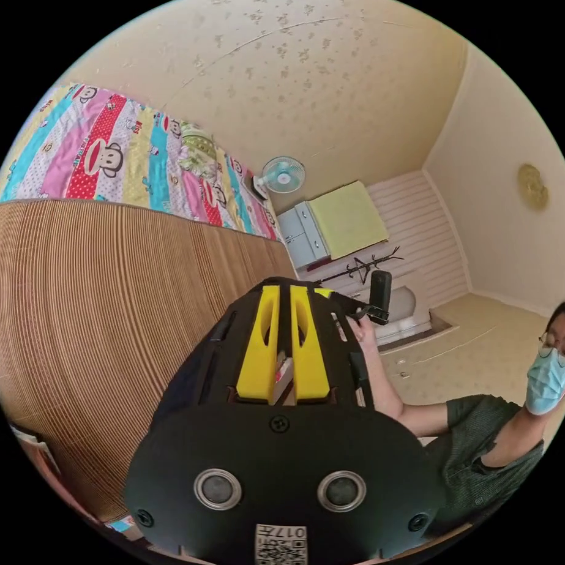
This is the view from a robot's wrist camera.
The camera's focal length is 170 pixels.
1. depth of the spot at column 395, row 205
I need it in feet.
about 7.5 ft
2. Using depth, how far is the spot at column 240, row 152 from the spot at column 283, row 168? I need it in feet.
about 1.4 ft
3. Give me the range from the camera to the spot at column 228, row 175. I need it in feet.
about 3.7 ft
